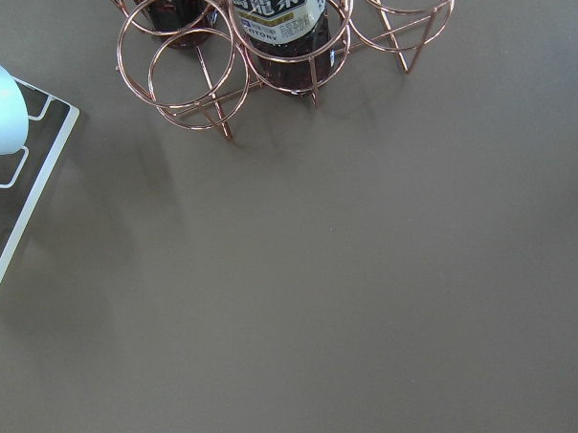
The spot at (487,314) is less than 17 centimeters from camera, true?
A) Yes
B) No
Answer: B)
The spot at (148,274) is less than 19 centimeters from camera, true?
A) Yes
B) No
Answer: B)
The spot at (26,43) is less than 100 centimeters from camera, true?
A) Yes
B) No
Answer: A)
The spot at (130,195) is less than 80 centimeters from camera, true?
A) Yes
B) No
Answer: A)
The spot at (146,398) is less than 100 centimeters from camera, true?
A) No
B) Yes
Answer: B)
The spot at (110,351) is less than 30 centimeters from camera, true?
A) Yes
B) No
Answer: B)
